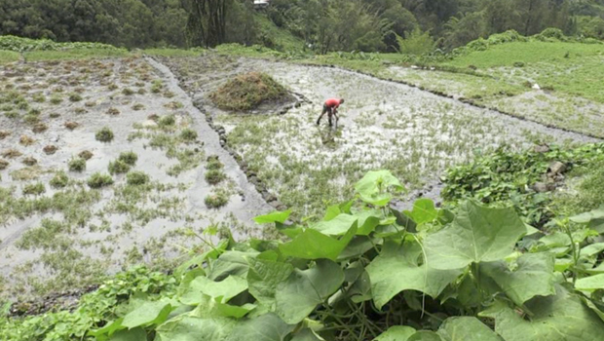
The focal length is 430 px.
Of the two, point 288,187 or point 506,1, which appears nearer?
point 288,187

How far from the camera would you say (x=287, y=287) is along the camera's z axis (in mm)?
905

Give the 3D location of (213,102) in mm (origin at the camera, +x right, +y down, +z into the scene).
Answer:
(-2584, -1984, 12609)

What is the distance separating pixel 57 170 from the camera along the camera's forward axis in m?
8.27

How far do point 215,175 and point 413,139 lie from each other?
4602 mm

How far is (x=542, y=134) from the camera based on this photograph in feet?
32.6

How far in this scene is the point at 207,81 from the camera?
1527 centimetres

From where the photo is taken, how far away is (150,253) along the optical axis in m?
5.72

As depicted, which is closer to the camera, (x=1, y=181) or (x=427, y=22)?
(x=1, y=181)

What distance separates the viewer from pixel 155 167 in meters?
8.49

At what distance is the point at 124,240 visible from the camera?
19.9 feet

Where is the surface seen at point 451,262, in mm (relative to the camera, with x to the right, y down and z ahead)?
(281, 173, 808)

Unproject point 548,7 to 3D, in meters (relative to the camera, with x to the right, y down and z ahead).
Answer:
(23.01, -15.21, 40.09)

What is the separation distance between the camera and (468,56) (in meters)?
21.3

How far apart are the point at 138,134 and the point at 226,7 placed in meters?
17.5

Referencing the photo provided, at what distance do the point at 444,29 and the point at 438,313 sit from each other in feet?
158

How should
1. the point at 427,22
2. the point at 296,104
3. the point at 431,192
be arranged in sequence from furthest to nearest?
the point at 427,22
the point at 296,104
the point at 431,192

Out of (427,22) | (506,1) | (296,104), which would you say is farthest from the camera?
(427,22)

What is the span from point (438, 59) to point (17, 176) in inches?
714

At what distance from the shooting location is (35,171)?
321 inches

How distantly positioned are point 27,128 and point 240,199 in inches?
262

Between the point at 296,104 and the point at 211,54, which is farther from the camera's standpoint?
the point at 211,54

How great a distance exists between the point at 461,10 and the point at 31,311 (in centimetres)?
5423
